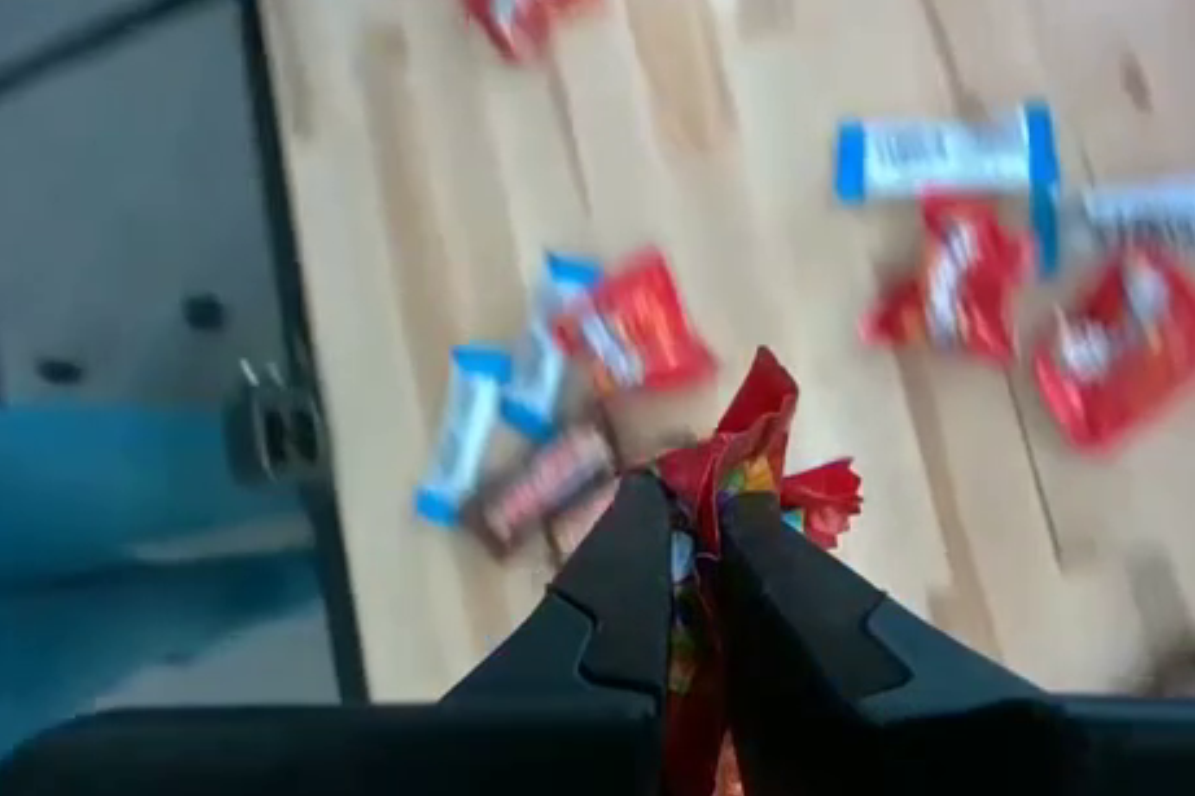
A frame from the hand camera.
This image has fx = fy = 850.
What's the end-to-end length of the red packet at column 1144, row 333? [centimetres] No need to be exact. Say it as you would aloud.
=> Eight centimetres
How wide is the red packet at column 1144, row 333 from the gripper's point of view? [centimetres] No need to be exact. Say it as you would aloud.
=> Five centimetres
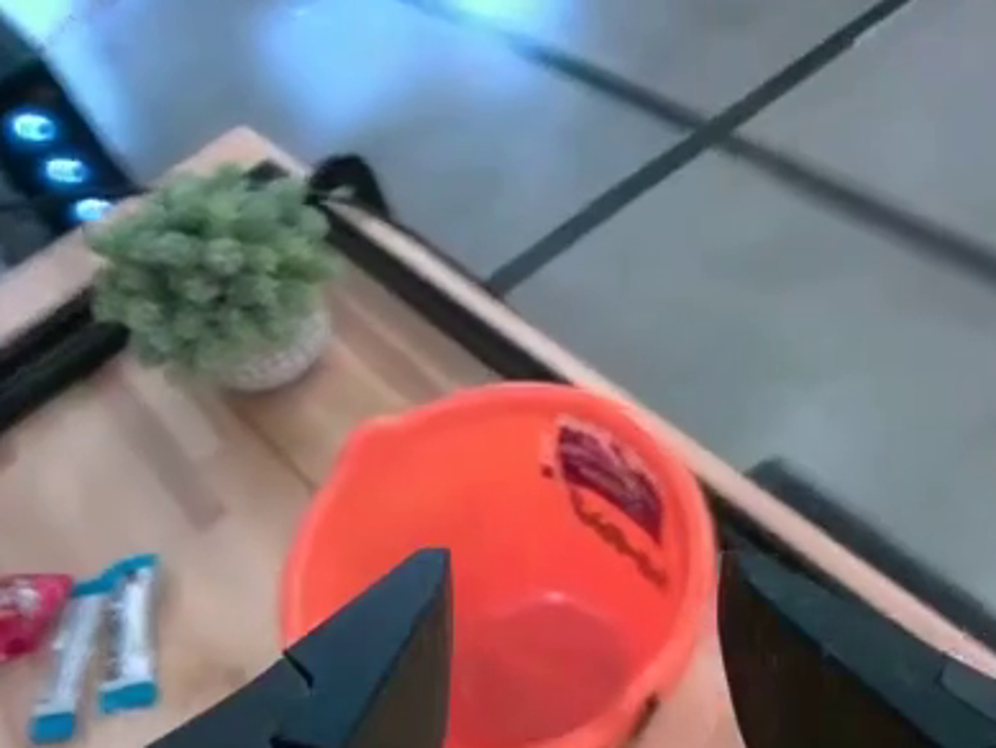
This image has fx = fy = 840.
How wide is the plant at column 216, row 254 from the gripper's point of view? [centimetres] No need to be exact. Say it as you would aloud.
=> Fifteen centimetres
